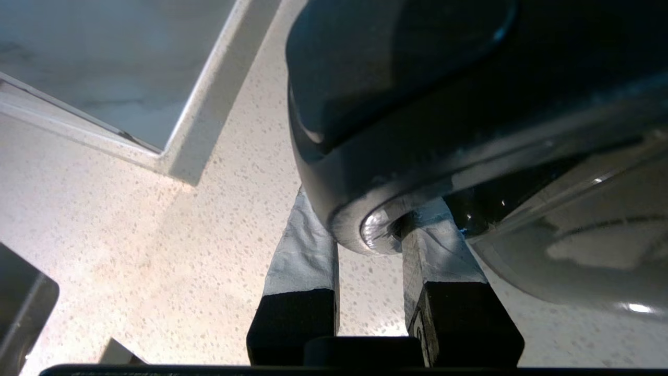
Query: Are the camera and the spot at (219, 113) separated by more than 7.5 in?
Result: Yes
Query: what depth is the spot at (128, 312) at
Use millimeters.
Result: 353 mm
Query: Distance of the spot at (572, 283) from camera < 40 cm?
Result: Yes
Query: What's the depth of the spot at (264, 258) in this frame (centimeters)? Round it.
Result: 31 cm
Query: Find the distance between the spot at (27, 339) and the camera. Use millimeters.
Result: 400 mm
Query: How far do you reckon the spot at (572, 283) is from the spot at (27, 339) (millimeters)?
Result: 559 mm
